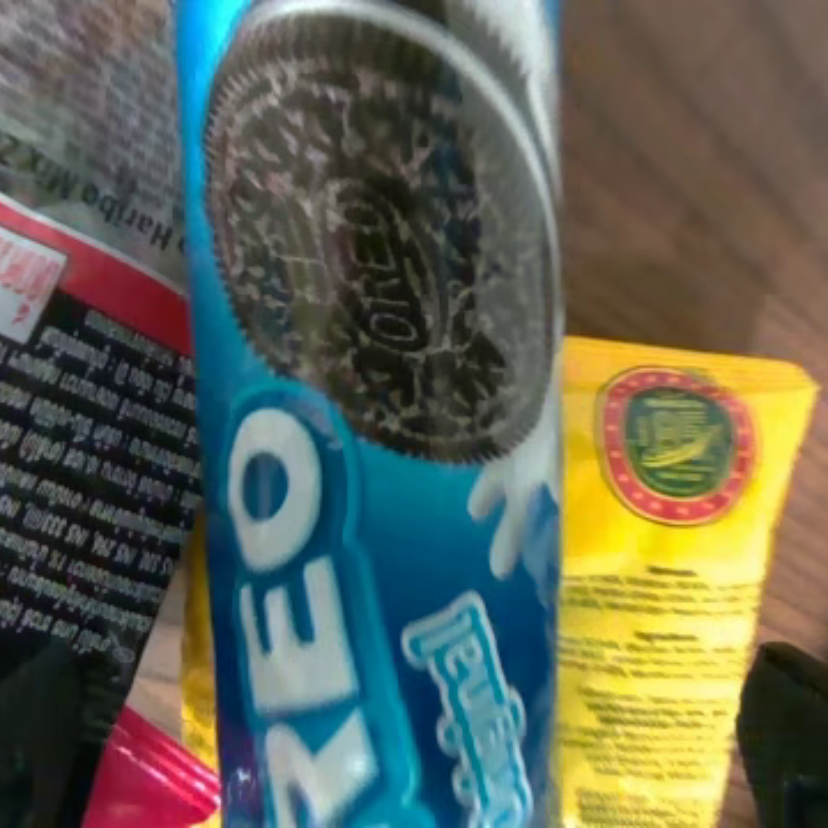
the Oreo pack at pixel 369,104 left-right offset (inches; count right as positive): -0.1
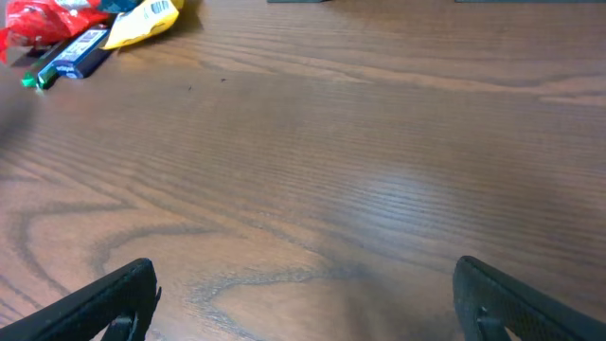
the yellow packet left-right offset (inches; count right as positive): -7.3
